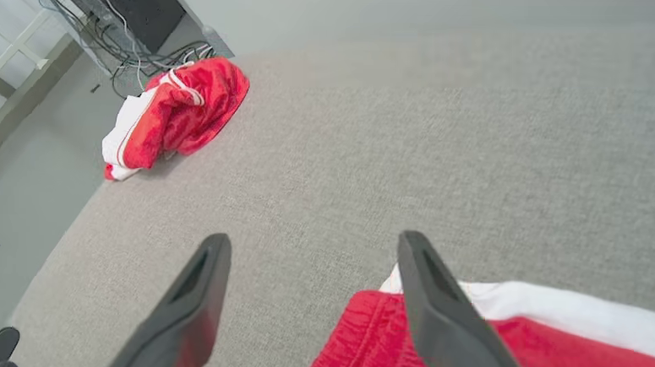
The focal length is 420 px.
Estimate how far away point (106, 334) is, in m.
0.35
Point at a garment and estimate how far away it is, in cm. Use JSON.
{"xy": [171, 118], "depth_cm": 41.6}
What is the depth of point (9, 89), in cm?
226.4
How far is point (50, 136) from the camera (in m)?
1.92
